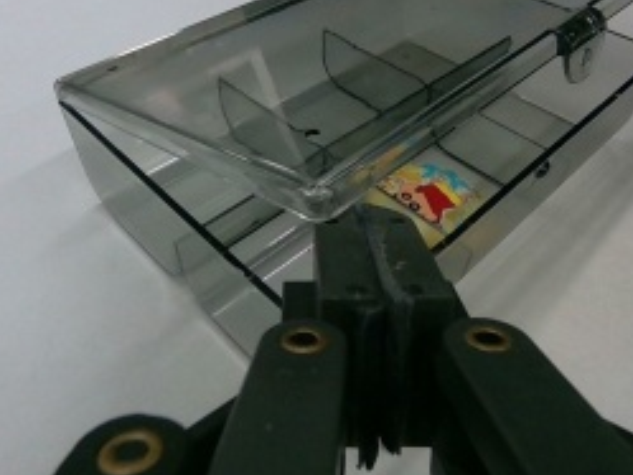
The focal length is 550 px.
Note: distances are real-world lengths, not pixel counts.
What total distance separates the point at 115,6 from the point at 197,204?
0.580 feet

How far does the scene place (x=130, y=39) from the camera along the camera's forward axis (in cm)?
28.9

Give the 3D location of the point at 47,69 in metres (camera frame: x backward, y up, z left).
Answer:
(-0.267, 0.083, 0.133)

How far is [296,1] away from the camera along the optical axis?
22.5cm

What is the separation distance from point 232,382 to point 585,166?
0.170m

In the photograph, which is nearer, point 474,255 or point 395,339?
point 395,339

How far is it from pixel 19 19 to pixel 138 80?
0.164 metres

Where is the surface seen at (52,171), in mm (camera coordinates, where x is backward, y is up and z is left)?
(-219, 27, 106)

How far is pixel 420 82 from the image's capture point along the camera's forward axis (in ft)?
0.720

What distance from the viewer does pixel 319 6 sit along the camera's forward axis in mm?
236

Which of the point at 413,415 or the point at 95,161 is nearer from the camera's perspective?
the point at 413,415

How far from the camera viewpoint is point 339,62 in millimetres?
250

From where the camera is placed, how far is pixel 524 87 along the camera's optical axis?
256mm

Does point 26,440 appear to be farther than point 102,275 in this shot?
No

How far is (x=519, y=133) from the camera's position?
0.795 ft

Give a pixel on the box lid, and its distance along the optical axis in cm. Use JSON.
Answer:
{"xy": [336, 74], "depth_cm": 25.5}

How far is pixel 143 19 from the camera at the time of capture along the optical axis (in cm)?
30.5

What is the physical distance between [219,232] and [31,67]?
15.2 cm
